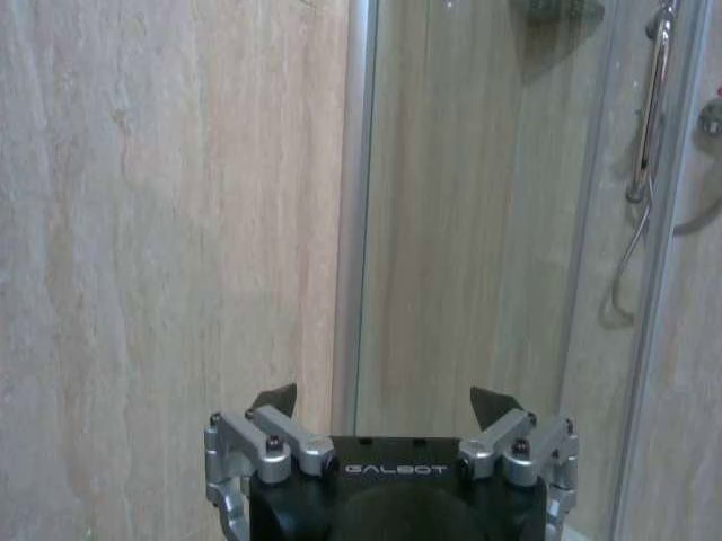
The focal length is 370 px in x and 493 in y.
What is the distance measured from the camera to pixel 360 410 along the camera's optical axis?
66.8 cm

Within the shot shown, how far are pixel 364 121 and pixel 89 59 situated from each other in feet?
1.205

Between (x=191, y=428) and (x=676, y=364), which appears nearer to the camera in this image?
(x=191, y=428)

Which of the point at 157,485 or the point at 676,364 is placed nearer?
the point at 157,485

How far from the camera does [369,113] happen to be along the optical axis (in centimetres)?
60.7

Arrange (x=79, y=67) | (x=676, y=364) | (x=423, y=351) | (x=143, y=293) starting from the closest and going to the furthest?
1. (x=79, y=67)
2. (x=143, y=293)
3. (x=423, y=351)
4. (x=676, y=364)

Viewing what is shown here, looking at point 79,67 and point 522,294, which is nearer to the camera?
point 79,67

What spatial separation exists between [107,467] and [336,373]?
34.8cm

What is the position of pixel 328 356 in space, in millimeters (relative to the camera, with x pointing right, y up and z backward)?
(-66, -110, -665)

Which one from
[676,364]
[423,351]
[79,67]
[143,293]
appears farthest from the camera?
[676,364]

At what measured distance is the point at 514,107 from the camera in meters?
0.482

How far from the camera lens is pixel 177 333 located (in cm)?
46.0

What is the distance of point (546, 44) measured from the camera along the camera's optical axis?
455 millimetres

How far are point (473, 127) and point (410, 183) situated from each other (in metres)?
0.113

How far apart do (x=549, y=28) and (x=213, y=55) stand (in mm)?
414

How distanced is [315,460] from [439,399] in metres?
0.480

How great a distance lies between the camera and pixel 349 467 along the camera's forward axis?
4.99 inches

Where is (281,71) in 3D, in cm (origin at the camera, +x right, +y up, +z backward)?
(-11.9, 21.7, -51.9)

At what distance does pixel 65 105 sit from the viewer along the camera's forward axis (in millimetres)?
352

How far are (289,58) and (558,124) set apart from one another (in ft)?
1.207

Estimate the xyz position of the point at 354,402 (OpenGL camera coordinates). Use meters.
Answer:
(-0.020, -0.173, -0.667)

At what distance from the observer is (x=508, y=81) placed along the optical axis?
485mm

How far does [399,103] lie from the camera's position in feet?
1.905
